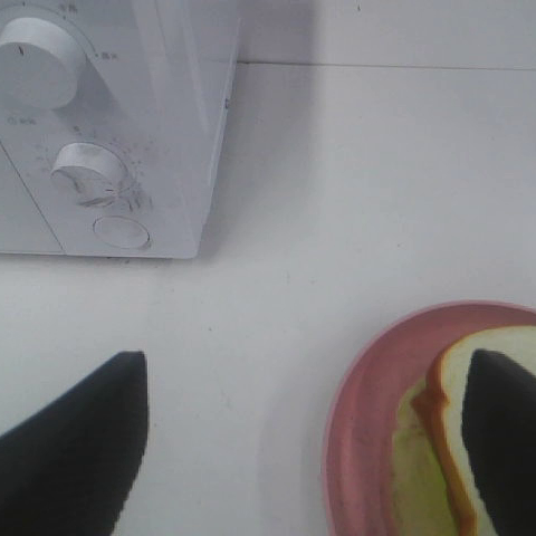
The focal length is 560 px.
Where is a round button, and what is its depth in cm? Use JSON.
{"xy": [38, 60], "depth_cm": 24.4}
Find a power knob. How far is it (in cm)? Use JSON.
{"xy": [88, 170], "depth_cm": 29.9}
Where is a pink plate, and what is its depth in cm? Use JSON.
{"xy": [393, 362], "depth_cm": 35.2}
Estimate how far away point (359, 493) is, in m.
0.32
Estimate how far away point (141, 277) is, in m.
0.41
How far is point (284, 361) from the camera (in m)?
0.37
